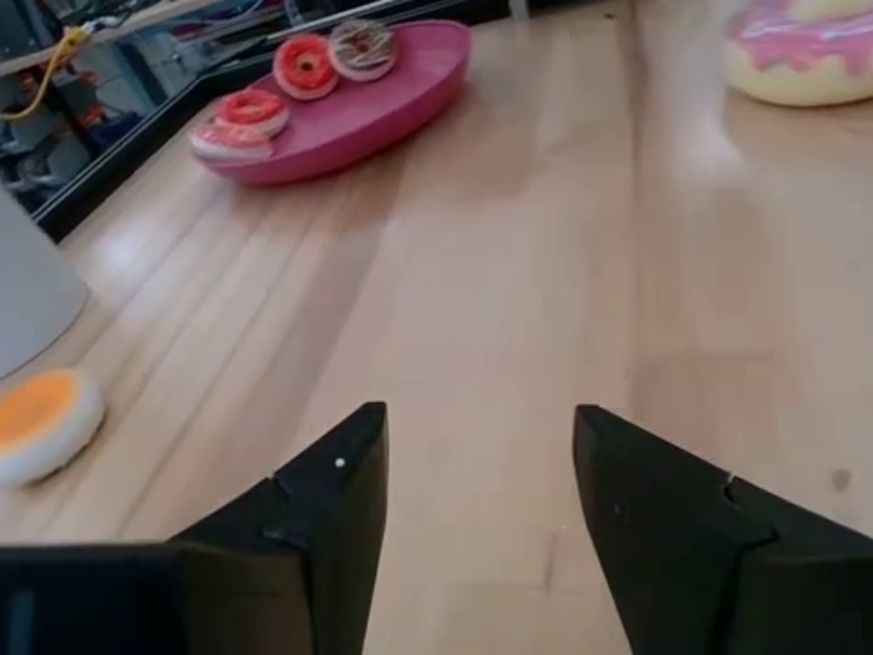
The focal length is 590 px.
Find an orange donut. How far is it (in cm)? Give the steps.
Position in the image: (253, 108)
Endpoints: (221, 101), (288, 119)
Apparent span = √((288 − 221)² + (119 − 101)²) = 69 px
True span ≈ 5.0 cm
Distance from the camera = focal length × true span ÷ apparent span = 590 × 5.0 ÷ 69 = 42.8 cm
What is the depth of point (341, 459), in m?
0.08
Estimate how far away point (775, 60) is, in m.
0.24
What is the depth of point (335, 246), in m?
0.28
